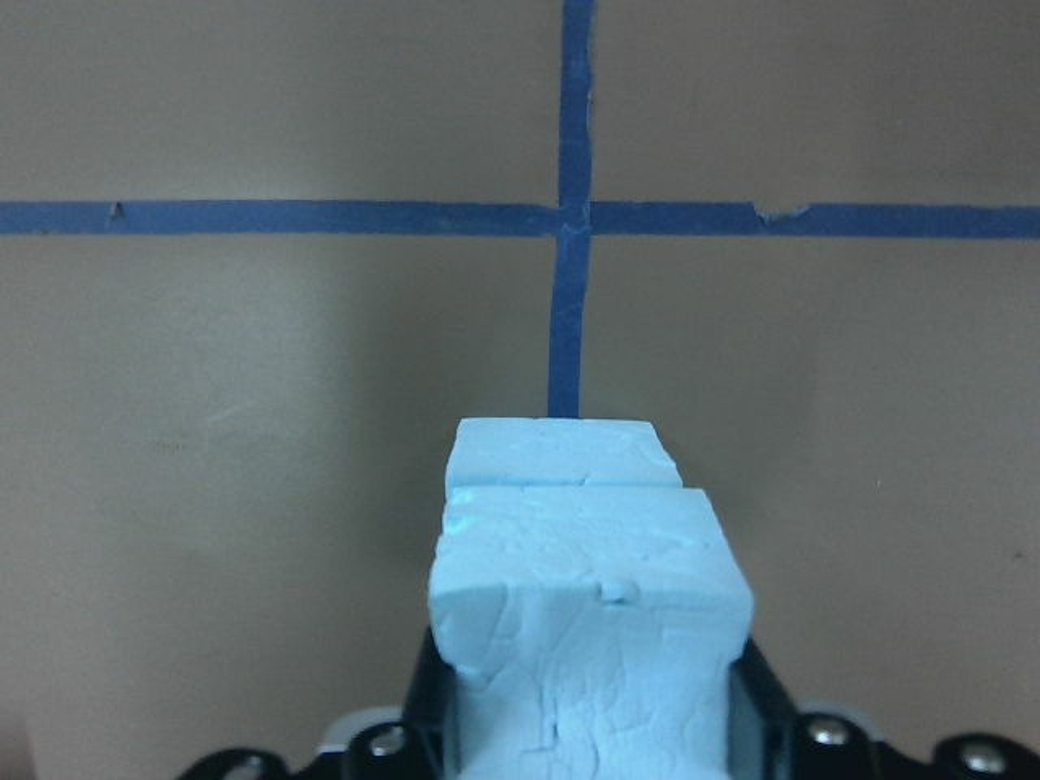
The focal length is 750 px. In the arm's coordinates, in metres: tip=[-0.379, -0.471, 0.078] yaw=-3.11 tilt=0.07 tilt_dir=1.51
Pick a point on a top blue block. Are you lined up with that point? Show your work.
Top blue block: pixel (589, 624)
Going straight down, the gripper lands at: (582, 663)
Offset right in the picture ≈ 0.000 m
Offset up in the picture ≈ 0.017 m
Picture right, in the arm's axes = (cos(yaw), sin(yaw)) = (cos(-3.11), sin(-3.11)) = (-1.000, -0.032)
Picture up, in the arm's axes = (-sin(yaw), cos(yaw)) = (0.032, -1.000)
Move = offset right × picture right + offset up × picture up = 0.000 × (-1.000, -0.032) + 0.017 × (0.032, -1.000) = (0.001, -0.017) m
New position = tip + move = (-0.379, -0.471) + (0.001, -0.017) = (-0.378, -0.488) m
Length of the move = √(0.001² + (-0.017)²) = 0.017 m
Lined up (within 0.02 m)? 0.017 < 0.02, so yes
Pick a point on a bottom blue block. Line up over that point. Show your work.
Bottom blue block: pixel (561, 454)
Going straight down, the gripper lands at: (582, 663)
Offset right in the picture ≈ -0.002 m
Offset up in the picture ≈ 0.030 m
Picture right, in the arm's axes = (cos(yaw), sin(yaw)) = (cos(-3.11), sin(-3.11)) = (-1.000, -0.032)
Picture up, in the arm's axes = (-sin(yaw), cos(yaw)) = (0.032, -1.000)
Move = offset right × picture right + offset up × picture up = -0.002 × (-1.000, -0.032) + 0.030 × (0.032, -1.000) = (0.003, -0.030) m
New position = tip + move = (-0.379, -0.471) + (0.003, -0.030) = (-0.376, -0.501) m
Length of the move = √(0.003² + (-0.030)²) = 0.030 m
Already lined up (within 0.02 m)? 0.030 ≥ 0.02, so no
